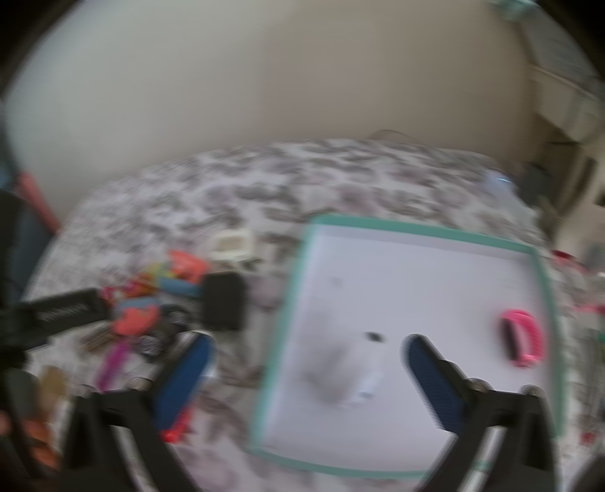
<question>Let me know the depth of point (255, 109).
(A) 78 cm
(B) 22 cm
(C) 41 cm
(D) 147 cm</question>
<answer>C</answer>
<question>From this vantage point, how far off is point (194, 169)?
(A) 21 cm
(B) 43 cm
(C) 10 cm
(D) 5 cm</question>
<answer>B</answer>
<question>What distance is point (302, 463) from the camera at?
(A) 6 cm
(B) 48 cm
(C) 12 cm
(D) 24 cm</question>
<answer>C</answer>
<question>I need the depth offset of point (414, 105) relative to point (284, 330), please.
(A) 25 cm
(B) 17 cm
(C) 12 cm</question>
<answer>B</answer>
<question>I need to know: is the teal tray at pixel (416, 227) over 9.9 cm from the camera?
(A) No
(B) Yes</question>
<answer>B</answer>
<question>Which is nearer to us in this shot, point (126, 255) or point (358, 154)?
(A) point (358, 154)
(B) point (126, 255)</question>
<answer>B</answer>
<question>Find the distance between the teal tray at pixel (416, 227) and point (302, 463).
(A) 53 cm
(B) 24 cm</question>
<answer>B</answer>
